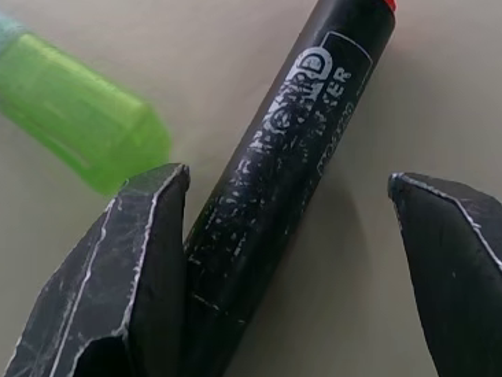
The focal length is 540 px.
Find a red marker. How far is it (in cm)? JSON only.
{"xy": [284, 167], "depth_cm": 10.1}
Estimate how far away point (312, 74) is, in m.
0.111
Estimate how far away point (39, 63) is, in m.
0.107
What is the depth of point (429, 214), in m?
0.085
